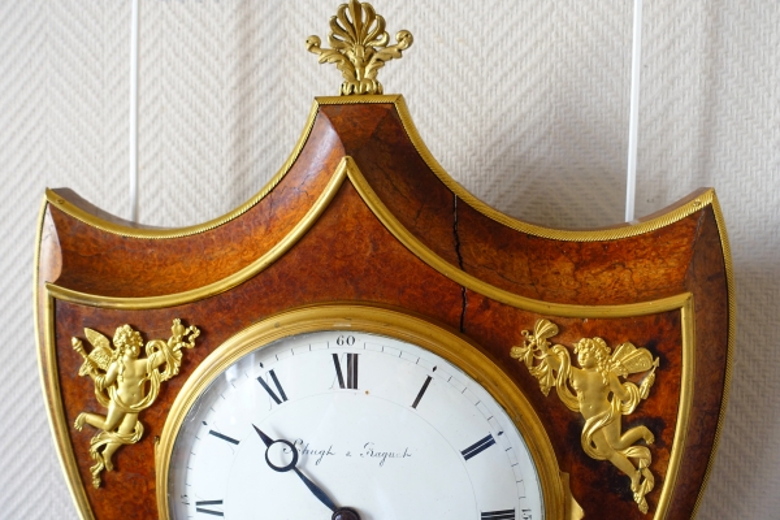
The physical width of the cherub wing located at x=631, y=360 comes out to 1.5 cm.
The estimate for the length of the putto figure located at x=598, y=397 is 9.9 cm.
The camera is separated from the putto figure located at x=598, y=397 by 59.4 cm.
